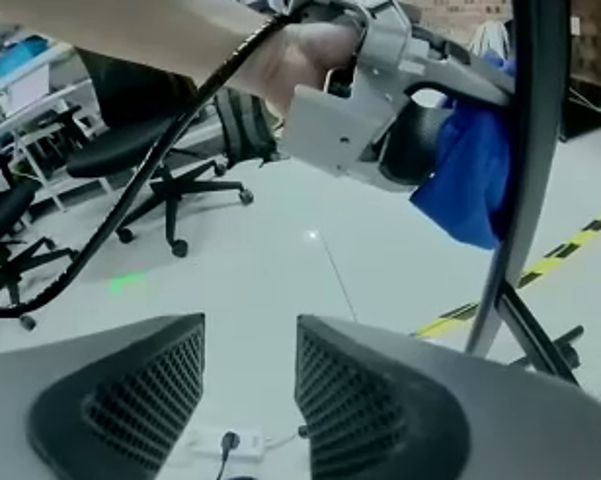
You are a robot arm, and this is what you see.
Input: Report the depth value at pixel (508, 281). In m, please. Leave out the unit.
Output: 0.270
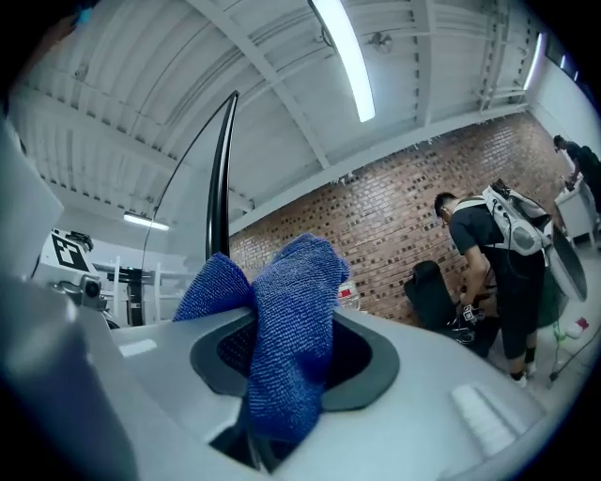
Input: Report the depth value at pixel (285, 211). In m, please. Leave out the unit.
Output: 2.015
